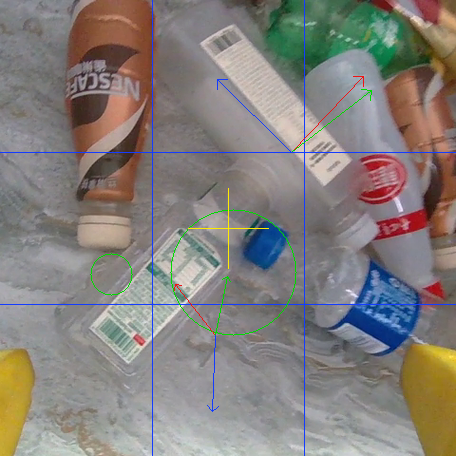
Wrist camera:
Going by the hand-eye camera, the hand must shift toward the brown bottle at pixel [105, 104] up.
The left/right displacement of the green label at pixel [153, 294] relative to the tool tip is 3.1 cm left.
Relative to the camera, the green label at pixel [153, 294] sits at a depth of 18.9 cm.
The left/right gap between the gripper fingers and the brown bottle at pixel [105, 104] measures 6.5 cm left.
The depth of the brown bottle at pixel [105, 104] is 22.0 cm.
